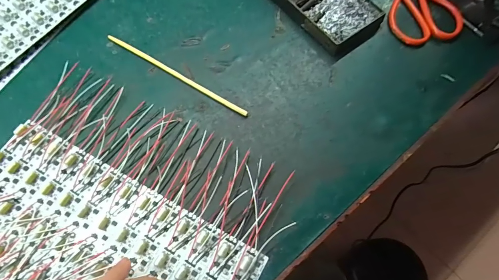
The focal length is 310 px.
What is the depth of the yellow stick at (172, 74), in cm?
34.9
